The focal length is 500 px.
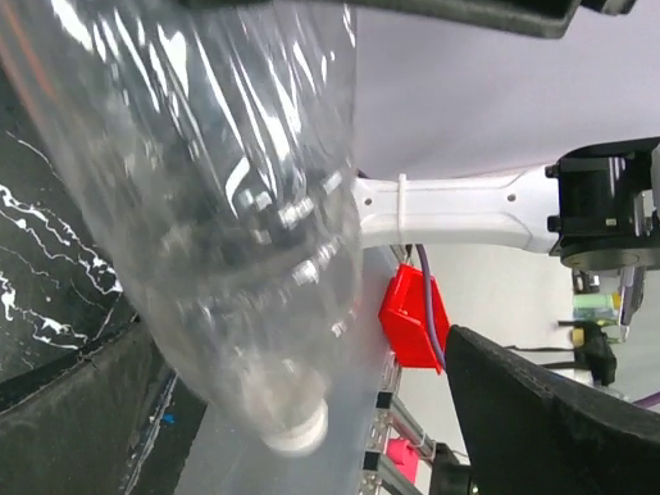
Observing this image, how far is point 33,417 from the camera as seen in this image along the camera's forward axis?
0.259 ft

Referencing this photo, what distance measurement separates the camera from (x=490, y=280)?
2380mm

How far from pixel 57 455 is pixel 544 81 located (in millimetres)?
690

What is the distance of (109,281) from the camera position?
1.382ft

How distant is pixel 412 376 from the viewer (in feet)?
3.668

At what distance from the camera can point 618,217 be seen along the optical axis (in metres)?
0.398

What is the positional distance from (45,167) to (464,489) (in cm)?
98.6

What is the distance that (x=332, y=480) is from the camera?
0.711 metres

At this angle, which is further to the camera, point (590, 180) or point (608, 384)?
point (608, 384)

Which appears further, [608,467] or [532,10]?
[532,10]

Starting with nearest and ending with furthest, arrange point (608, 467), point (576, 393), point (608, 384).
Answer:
point (608, 467), point (576, 393), point (608, 384)

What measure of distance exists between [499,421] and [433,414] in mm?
1176

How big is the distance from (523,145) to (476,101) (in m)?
0.102

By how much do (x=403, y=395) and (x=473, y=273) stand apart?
1.425 metres

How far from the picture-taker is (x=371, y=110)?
74.6 centimetres

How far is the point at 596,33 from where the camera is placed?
0.589 metres

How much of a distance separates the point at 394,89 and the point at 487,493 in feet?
2.151

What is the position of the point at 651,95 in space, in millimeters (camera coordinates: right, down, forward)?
(386, -182, 628)

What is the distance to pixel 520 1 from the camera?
0.100 meters

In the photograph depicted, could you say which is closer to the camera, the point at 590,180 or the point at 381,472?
the point at 590,180

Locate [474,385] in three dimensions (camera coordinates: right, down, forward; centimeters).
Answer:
(3.6, 3.5, 12.6)

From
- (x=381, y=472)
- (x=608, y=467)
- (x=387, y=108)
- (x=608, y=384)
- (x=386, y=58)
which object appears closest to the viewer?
(x=608, y=467)

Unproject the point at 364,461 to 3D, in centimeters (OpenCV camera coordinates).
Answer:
(5.6, 34.8, 80.3)
